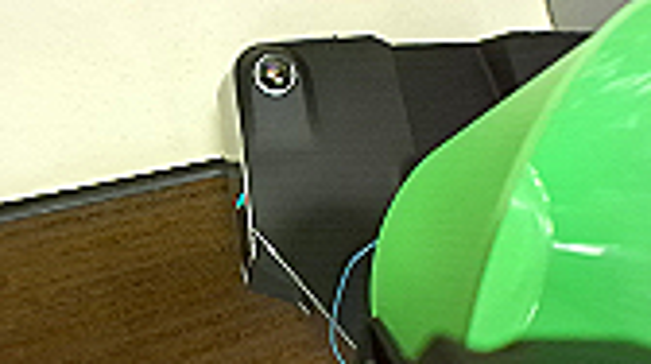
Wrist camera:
(1) Along the viewing direction, how far away is pixel (x=149, y=269)? Report lengths in millimetres. A rough figure will do.
Solution: around 645 mm
(2) Need depth of pixel (x=56, y=75) from the camera. Report lengths in millimetres. A rough figure will do.
Solution: around 671 mm
(3) Give me the range from the camera to pixel (x=187, y=149). Report lengths in millimetres. A rough figure will do.
Solution: around 708 mm
(4) Pixel (x=176, y=176) from pixel (x=187, y=149), distance? Report lengths in millimetres. A rough figure will do.
Solution: around 59 mm
(5) At what distance from the camera does pixel (x=176, y=176) appear? Report lengths in millimetres. A rough figure will do.
Solution: around 695 mm
(6) Nearer to camera: pixel (x=439, y=187), or pixel (x=370, y=145)?
Solution: pixel (x=439, y=187)
